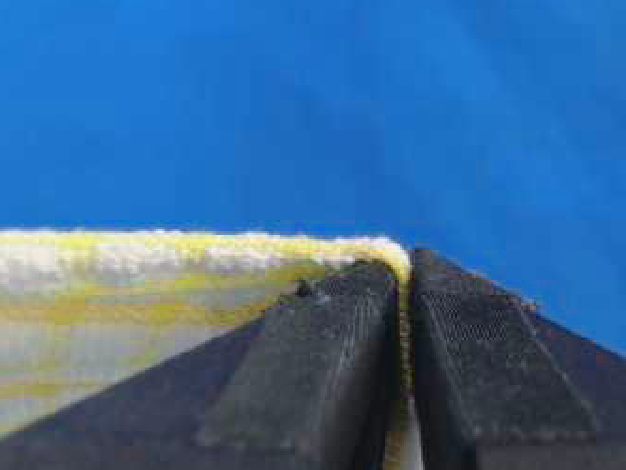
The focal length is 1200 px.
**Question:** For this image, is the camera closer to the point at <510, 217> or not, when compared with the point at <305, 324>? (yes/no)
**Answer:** no

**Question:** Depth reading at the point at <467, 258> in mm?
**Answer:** 286 mm

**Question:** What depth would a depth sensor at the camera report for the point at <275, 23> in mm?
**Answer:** 308 mm

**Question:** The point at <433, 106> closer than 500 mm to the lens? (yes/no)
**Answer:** yes

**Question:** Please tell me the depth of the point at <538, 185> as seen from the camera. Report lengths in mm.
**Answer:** 297 mm

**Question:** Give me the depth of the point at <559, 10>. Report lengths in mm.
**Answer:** 322 mm

